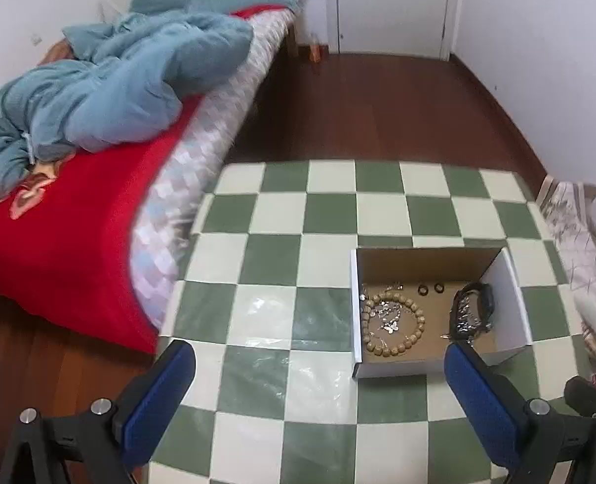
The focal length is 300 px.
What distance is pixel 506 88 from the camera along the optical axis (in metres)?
1.181

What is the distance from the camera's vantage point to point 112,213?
1.354 ft

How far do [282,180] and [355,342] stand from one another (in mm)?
309

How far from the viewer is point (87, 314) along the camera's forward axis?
20.18 inches

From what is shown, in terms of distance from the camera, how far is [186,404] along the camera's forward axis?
291mm

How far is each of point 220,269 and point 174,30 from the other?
24.14 inches

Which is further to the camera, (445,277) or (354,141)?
(354,141)

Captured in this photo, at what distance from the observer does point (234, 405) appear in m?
0.289

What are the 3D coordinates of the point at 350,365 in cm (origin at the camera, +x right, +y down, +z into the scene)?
(5.6, 13.4, 30.4)

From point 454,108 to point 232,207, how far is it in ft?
5.000

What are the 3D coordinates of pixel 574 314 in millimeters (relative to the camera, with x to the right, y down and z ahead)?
(390, 99, 285)

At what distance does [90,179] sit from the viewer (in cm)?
48.0

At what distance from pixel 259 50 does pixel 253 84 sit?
0.900 feet

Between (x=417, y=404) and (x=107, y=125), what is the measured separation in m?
0.667

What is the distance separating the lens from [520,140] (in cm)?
112.5

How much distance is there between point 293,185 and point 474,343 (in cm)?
34.7

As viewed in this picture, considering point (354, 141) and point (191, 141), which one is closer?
point (191, 141)

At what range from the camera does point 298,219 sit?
43.1 cm

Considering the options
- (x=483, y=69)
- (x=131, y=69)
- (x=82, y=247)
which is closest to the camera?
(x=82, y=247)

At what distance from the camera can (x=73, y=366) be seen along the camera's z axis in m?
0.754

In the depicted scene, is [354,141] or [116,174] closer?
[116,174]

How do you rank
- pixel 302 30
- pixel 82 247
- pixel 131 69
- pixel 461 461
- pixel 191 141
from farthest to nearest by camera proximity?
pixel 302 30, pixel 191 141, pixel 131 69, pixel 82 247, pixel 461 461

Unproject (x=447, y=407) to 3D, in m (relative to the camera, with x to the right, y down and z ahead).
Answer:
(0.158, 0.176, 0.259)
